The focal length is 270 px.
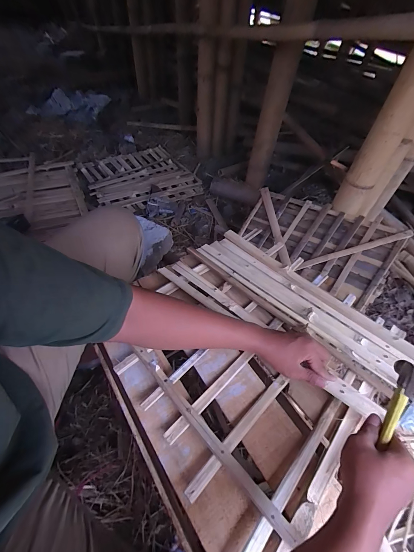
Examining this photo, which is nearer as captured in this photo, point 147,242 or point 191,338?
point 191,338

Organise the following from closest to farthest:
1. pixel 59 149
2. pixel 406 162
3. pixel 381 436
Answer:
pixel 381 436 → pixel 406 162 → pixel 59 149

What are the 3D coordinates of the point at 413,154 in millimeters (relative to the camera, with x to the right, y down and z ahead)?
(654, -385, 840)

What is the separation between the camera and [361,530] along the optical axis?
0.845 feet

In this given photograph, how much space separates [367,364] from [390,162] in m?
0.62

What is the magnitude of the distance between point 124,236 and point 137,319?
0.648ft

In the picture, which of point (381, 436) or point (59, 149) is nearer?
point (381, 436)

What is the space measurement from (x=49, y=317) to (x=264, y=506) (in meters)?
0.38

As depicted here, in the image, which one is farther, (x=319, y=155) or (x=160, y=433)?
(x=319, y=155)

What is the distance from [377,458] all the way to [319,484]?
0.461ft

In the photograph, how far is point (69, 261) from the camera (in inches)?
12.53

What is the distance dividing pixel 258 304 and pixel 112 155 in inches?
49.38

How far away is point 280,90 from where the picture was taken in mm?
1029

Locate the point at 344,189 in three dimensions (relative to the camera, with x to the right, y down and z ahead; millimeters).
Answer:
(442, -277, 851)

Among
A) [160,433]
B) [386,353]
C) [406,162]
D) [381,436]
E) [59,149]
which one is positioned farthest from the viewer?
[59,149]

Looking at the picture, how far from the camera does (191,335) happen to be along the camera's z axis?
1.372ft

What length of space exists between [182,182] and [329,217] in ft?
2.47

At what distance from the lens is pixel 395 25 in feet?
1.87

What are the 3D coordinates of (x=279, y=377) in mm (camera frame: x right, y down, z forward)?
(136, 189, 493)

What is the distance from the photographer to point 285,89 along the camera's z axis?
3.339ft

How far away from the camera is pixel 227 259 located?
66.6cm

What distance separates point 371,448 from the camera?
1.039ft

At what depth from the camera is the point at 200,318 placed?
427mm
